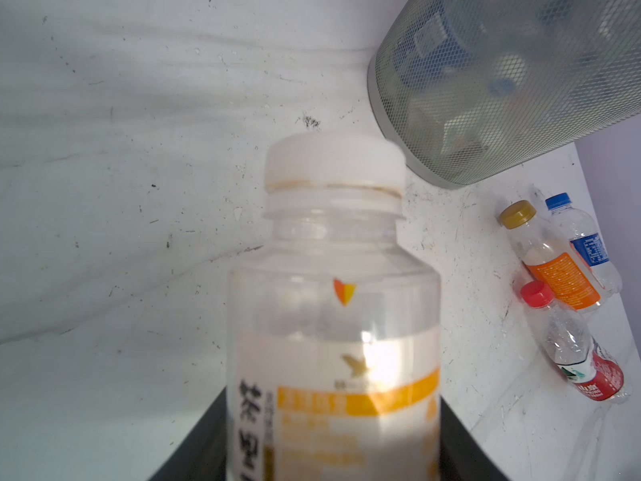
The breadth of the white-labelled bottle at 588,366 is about 5 cm.
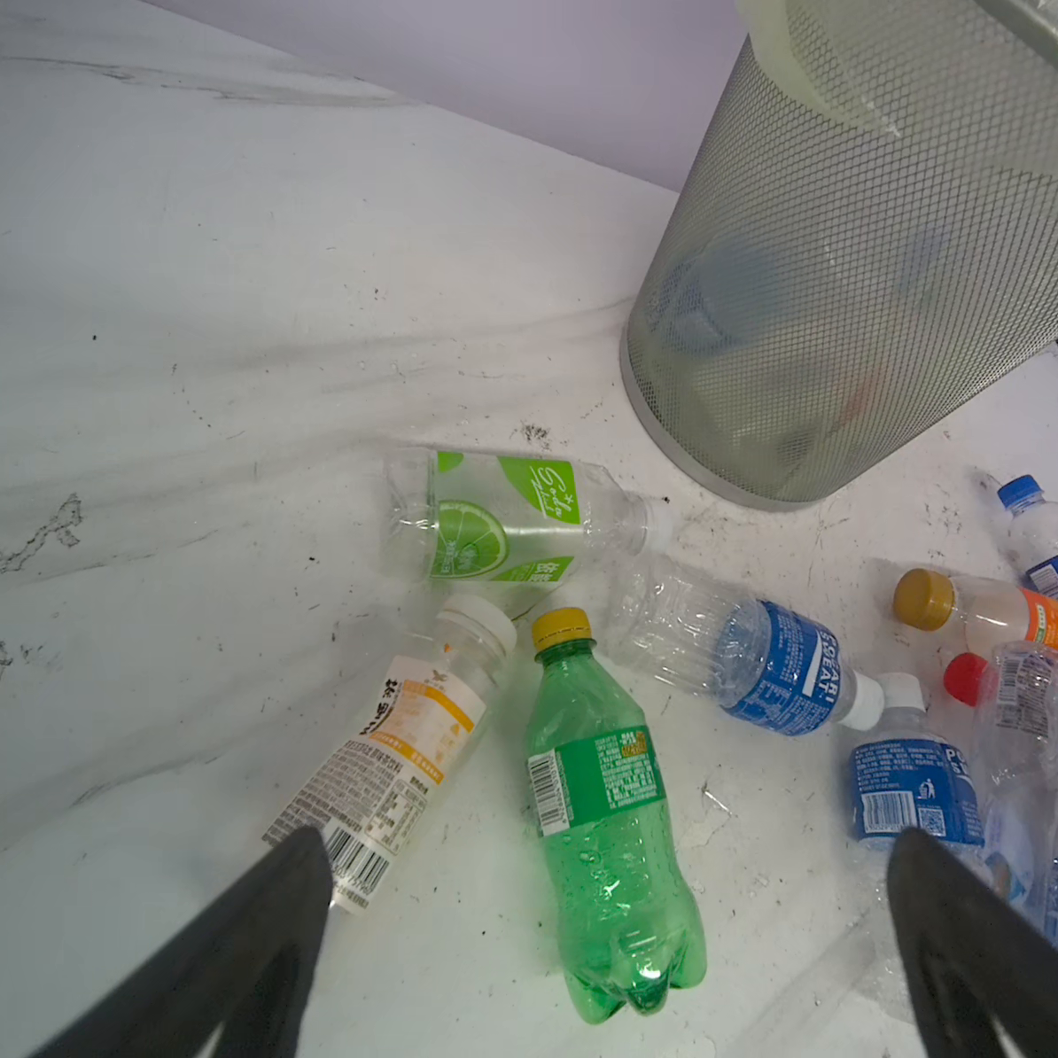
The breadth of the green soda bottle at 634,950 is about 6 cm.
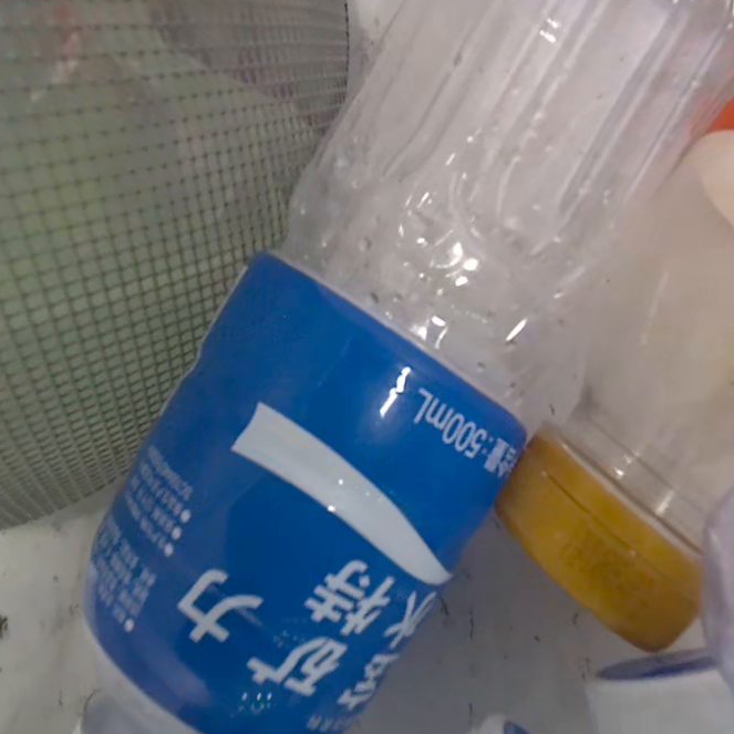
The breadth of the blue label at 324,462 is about 6 cm.
